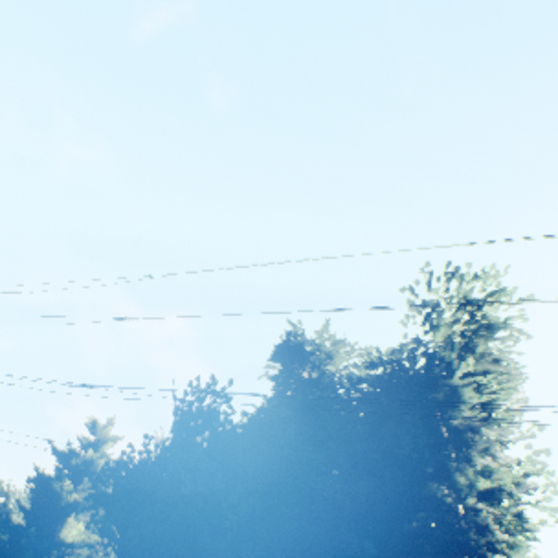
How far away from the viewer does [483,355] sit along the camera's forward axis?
32.3m

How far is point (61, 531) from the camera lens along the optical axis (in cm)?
4165

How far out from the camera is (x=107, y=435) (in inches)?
1884

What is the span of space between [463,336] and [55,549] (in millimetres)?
32499

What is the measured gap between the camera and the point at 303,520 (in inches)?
1014

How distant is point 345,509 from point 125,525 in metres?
13.0

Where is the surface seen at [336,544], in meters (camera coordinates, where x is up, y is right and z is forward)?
(-11.87, 2.53, 25.16)

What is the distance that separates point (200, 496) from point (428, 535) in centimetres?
1299

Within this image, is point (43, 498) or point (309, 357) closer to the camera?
point (309, 357)

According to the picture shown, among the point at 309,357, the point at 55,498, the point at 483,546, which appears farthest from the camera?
the point at 55,498

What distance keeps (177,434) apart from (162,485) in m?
7.45

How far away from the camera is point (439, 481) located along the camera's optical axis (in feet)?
92.9

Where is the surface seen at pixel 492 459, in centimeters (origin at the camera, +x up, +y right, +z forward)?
(-1037, 1143, 3385)

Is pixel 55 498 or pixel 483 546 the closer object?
pixel 483 546

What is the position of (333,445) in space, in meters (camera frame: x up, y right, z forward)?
(-8.16, 2.47, 27.91)

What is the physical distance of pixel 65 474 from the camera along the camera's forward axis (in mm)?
43794

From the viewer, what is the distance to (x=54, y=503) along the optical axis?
42329 millimetres

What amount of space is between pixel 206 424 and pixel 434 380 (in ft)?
33.0

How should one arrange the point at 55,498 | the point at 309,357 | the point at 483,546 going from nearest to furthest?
the point at 483,546, the point at 309,357, the point at 55,498

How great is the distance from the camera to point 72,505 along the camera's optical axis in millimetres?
42073

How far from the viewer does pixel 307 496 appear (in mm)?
26142

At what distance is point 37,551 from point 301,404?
23.5 metres
